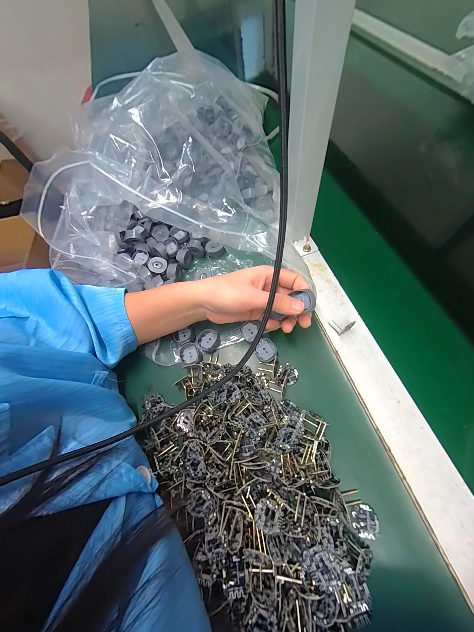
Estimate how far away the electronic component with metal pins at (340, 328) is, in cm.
26.8
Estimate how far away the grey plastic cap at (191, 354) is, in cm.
28.4
